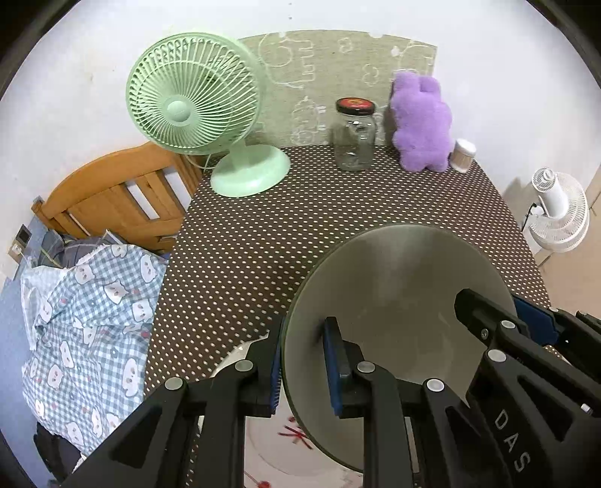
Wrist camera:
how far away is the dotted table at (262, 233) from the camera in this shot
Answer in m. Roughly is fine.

approx. 0.36 m

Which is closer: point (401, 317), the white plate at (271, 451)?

point (401, 317)

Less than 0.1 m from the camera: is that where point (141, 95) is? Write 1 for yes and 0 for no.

0

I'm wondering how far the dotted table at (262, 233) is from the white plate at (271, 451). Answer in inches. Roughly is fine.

approx. 12 in

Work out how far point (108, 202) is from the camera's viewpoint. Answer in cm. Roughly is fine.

approx. 55 cm

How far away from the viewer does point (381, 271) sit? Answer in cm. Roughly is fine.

approx. 13 cm

